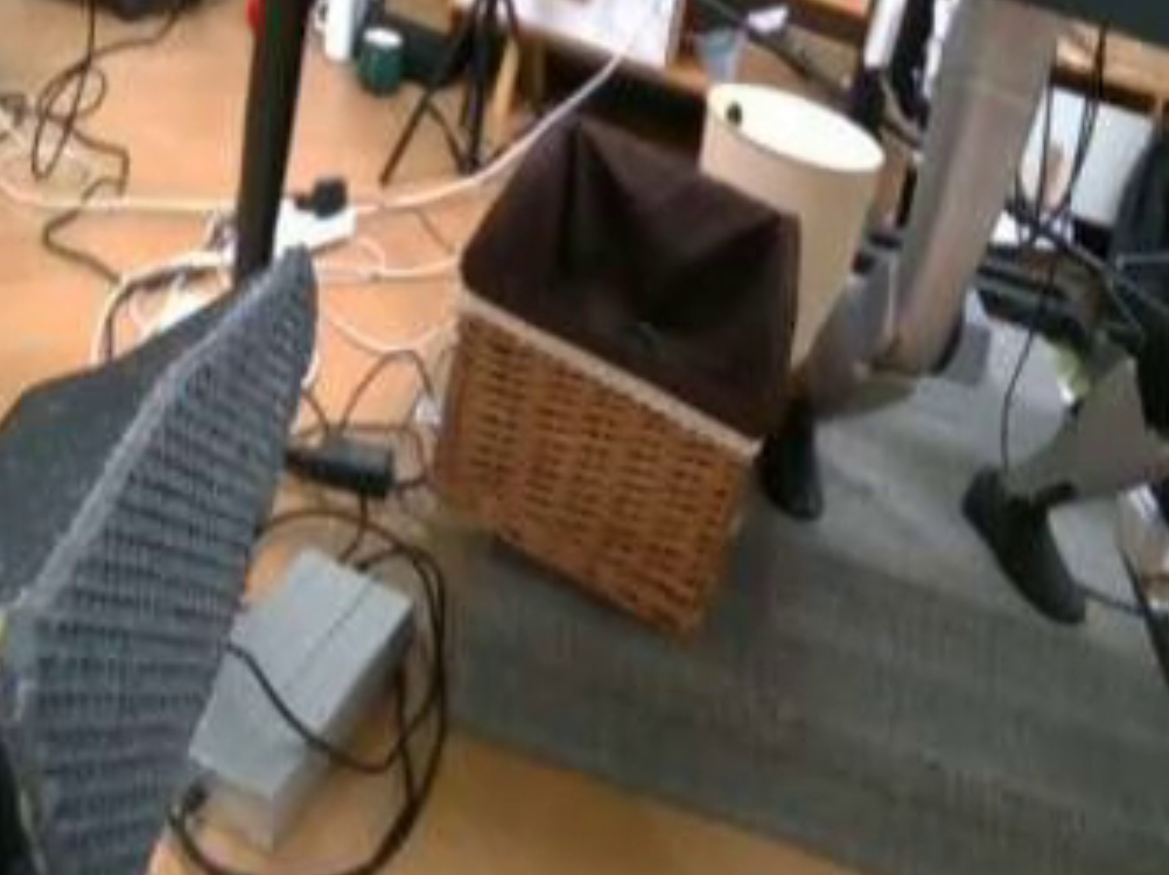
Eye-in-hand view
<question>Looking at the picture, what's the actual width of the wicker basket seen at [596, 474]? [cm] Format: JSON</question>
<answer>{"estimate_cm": 18.9}</answer>
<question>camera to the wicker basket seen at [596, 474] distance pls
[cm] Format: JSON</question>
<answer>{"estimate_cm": 110.0}</answer>
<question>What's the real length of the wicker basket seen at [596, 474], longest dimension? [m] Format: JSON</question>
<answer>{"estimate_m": 0.289}</answer>
